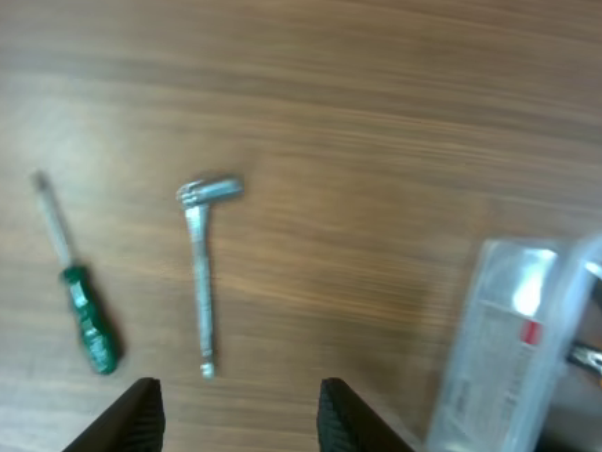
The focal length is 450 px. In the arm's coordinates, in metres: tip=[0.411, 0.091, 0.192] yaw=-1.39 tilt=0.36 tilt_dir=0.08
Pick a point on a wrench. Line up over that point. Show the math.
Wrench: at (203, 279)
Where the gripper would land: (232, 261)
Gap right in the picture: about -0.020 m
Gap up in the picture: about -0.013 m
Picture right, in the arm's axes = (cos(yaw), sin(yaw)) = (cos(-1.39), sin(-1.39)) = (0.180, -0.984)
Picture up, in the arm's axes = (-sin(yaw), cos(yaw)) = (0.984, 0.180)
Move = gap right * picture right + gap up * picture up = -0.020 * (0.180, -0.984) + (-0.013) * (0.984, 0.180) = (-0.016, 0.017) m
Goal = tip + move = (0.411, 0.091) + (-0.016, 0.017) = (0.395, 0.108) m
Distance to move = sqrt((-0.016)^2 + 0.017^2) = 0.023 m
Lined up to begin with (within 0.02 m)? 0.023 >= 0.02, so no
